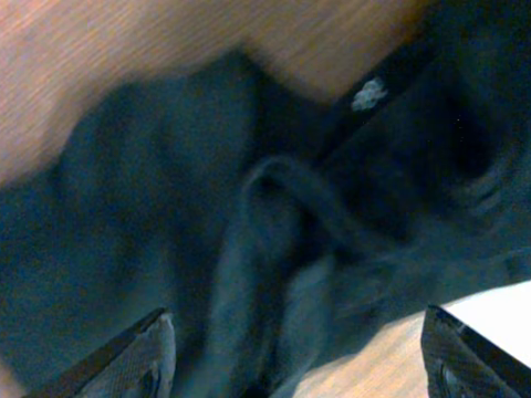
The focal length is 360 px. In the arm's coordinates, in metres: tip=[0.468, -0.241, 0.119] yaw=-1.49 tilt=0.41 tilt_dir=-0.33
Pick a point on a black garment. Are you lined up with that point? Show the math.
Black garment: at (245, 206)
Going straight down, the gripper lands at: (265, 240)
Offset right in the picture: about -0.011 m
Offset up in the picture: about 0.021 m
Picture right, in the arm's axes = (cos(yaw), sin(yaw)) = (cos(-1.49), sin(-1.49)) = (0.081, -0.997)
Picture up, in the arm's axes = (-sin(yaw), cos(yaw)) = (0.997, 0.081)
Move = offset right * picture right + offset up * picture up = -0.011 * (0.081, -0.997) + 0.021 * (0.997, 0.081) = (0.020, 0.013) m
Goal = tip + move = (0.468, -0.241) + (0.020, 0.013) = (0.488, -0.228) m
Distance to move = sqrt(0.020^2 + 0.013^2) = 0.024 m
Lined up (within 0.02 m)? 0.024 >= 0.02, so no
